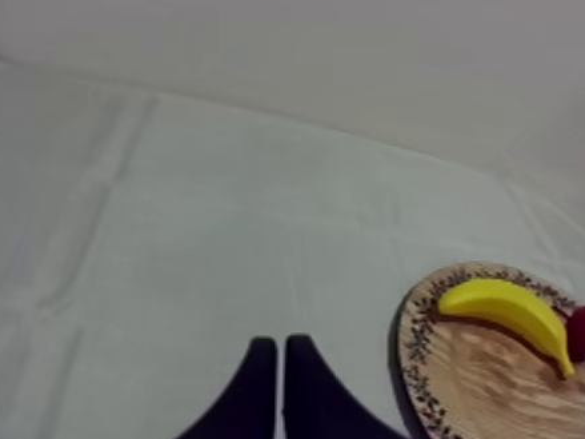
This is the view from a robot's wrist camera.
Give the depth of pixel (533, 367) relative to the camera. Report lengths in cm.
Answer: 41.2
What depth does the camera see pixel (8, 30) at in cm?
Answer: 59.7
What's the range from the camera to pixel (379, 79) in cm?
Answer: 67.2
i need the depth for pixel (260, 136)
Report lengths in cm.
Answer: 62.6
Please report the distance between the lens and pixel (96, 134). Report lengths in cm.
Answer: 53.0
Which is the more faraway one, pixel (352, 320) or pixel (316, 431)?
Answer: pixel (352, 320)
